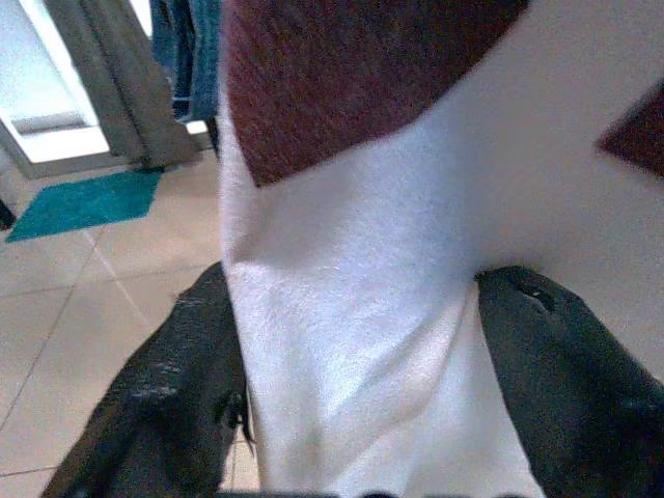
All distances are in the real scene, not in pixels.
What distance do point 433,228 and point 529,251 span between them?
23mm

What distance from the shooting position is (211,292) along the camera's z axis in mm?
70

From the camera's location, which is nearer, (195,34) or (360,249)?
(360,249)

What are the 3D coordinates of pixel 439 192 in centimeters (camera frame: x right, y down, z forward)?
(1.9, -1.0, 7.9)

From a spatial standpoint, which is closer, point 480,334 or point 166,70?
point 480,334

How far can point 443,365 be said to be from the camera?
3.93 inches

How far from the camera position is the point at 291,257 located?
81 mm

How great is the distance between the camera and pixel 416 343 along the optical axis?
0.095m

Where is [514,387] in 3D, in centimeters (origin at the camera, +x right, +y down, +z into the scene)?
(3.5, 2.7, 8.2)

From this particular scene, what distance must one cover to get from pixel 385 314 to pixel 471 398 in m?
0.034

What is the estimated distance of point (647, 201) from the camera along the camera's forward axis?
0.083 m

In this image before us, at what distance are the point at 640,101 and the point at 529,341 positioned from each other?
1.86 inches

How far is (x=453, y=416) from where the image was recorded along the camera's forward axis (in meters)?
0.101

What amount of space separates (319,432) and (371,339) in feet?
0.077

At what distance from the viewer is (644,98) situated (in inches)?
2.88

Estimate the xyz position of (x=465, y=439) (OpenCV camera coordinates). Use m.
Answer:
(0.031, 0.046, 0.101)

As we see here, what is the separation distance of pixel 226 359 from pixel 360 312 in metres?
0.036

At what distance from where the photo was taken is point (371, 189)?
0.243 ft

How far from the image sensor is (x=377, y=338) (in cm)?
8.9

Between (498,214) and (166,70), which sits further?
(166,70)

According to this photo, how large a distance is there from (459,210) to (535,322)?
2.5 cm
